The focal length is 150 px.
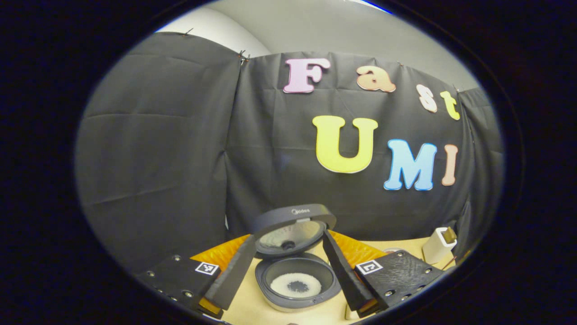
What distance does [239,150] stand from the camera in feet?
2.914

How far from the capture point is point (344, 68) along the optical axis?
0.712 m

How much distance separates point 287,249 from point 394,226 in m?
0.765

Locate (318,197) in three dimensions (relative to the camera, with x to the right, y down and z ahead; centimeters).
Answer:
(17.2, 19.7, 79.4)

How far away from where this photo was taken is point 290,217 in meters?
0.264

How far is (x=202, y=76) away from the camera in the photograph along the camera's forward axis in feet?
1.989

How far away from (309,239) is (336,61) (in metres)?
1.198

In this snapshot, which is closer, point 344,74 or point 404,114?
point 404,114

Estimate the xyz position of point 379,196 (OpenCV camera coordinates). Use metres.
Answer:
(0.531, 0.196, 0.709)

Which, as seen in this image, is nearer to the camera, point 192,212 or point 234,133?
point 192,212

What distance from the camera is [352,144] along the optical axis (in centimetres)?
75.5

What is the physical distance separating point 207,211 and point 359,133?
106.2 cm

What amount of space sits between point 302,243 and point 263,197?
52.3 centimetres

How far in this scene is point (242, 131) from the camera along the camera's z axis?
88.4 cm

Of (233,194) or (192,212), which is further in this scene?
(233,194)

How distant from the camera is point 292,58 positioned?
78.8 cm

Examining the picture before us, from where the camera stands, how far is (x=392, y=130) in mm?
660

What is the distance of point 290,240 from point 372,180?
59.3 cm

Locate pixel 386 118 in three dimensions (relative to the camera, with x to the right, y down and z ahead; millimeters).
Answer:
(582, -325, 669)

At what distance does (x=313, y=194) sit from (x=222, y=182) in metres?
0.583

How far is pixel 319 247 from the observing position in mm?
675
